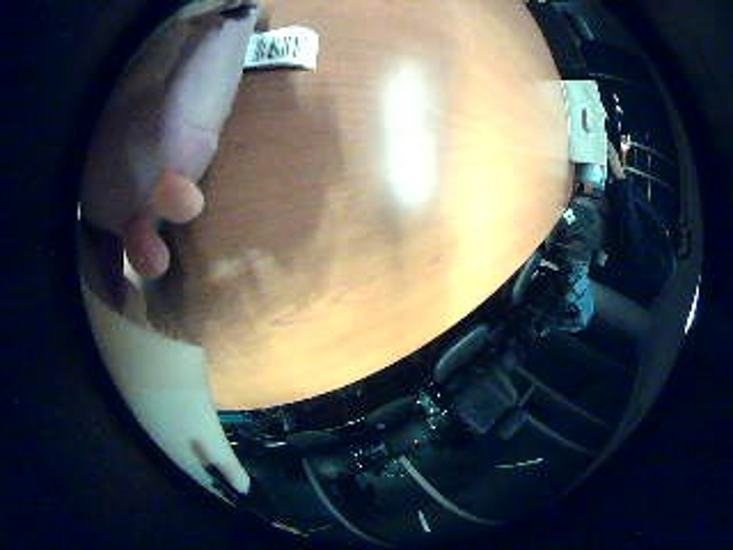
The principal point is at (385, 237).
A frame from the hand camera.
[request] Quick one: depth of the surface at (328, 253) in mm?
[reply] about 101 mm
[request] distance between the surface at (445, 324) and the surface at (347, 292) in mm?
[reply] about 152 mm
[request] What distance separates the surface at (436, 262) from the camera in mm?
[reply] about 151 mm
